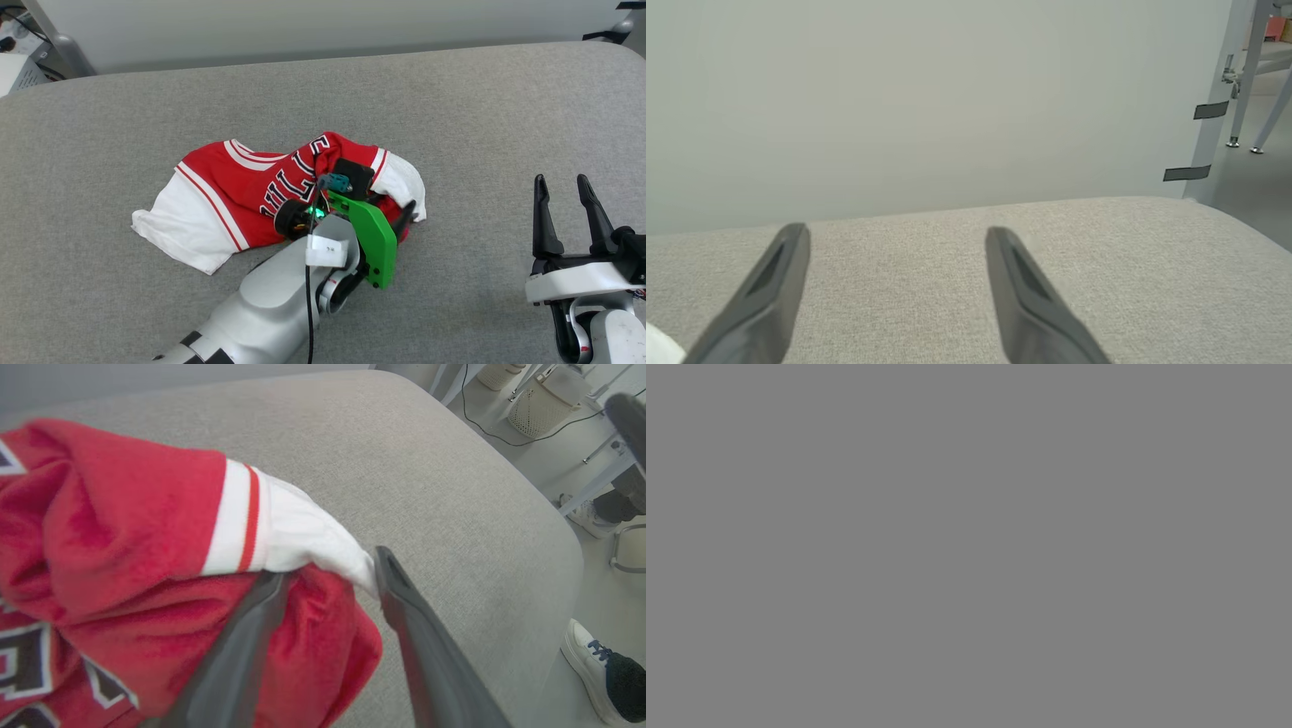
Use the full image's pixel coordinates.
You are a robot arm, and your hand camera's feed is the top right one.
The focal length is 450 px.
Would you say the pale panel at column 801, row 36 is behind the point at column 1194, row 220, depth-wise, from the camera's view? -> yes
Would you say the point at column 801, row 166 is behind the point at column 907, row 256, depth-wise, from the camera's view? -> yes
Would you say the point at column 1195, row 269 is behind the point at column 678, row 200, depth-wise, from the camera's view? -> no
